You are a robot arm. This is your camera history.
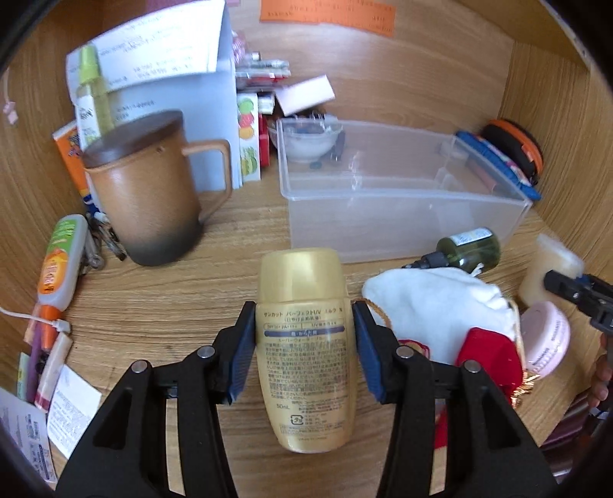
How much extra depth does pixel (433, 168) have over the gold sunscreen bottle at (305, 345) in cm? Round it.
21 cm.
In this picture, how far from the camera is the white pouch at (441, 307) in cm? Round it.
13 cm.
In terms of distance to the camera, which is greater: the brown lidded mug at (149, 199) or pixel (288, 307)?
The brown lidded mug at (149, 199).
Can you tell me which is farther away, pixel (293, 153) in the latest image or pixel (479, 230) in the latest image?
Pixel (293, 153) in the latest image.
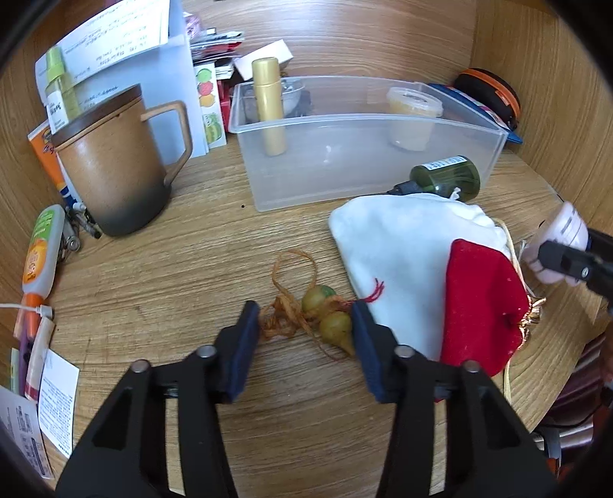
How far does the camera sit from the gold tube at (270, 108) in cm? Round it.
19 cm.
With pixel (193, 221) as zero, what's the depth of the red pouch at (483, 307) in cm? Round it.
-9 cm.
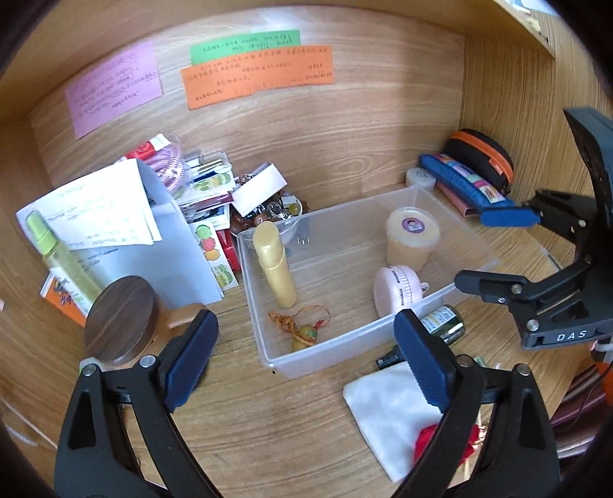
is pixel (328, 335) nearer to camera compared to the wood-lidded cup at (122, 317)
No.
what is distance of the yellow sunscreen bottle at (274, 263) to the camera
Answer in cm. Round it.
22 cm.
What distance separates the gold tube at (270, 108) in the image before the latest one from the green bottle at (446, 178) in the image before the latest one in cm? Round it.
16 cm.
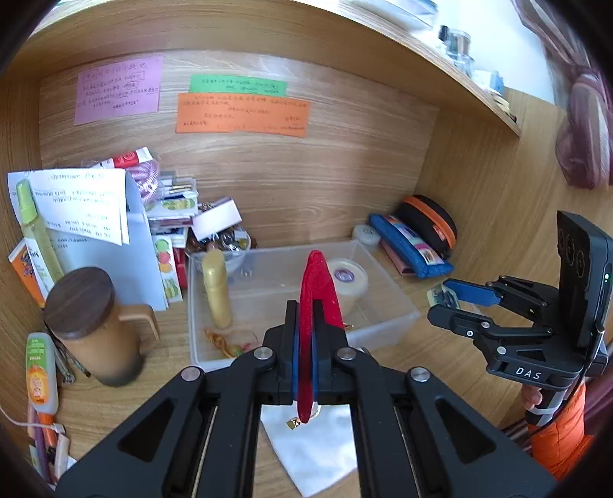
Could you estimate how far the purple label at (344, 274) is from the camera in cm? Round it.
32 cm.
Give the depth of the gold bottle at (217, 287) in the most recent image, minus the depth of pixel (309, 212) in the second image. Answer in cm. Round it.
6 cm.
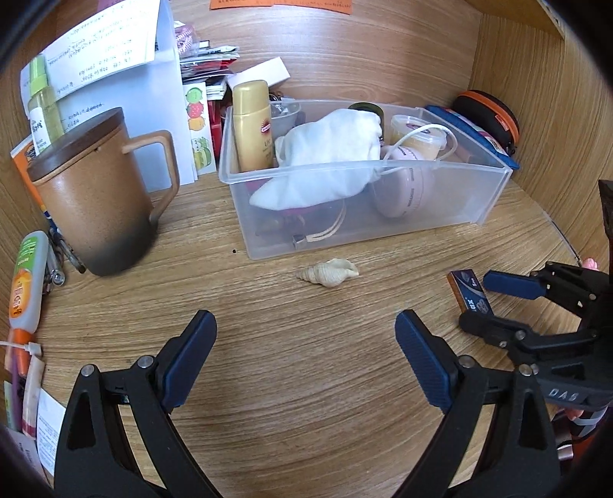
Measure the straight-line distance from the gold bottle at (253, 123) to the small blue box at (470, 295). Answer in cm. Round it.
22 cm.
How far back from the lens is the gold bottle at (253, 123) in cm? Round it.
17 cm.
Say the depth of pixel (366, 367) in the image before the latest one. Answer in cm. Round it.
7 cm.
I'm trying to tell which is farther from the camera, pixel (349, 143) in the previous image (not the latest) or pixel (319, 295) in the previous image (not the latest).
Pixel (349, 143) in the previous image (not the latest).
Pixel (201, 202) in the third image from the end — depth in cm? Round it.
22 cm.
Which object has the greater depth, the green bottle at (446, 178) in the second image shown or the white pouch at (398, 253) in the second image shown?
The green bottle.
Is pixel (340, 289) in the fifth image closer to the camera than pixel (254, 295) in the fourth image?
Yes.
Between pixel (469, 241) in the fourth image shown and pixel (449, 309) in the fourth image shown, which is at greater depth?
Pixel (469, 241) in the fourth image shown.
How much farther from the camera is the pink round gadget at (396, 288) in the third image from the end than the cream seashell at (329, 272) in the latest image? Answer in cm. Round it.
6 cm.
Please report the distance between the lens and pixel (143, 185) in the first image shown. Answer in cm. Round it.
13 cm.
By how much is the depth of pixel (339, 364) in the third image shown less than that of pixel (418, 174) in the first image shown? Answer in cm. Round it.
9 cm.
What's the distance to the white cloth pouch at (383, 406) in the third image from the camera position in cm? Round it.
16 cm.
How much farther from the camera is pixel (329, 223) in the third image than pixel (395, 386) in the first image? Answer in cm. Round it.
24 cm.
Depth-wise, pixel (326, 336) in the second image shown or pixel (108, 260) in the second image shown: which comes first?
Pixel (326, 336) in the second image shown.
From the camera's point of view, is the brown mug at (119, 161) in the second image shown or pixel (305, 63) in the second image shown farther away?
Pixel (305, 63) in the second image shown.
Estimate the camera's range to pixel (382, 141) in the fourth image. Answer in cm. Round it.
43 cm.
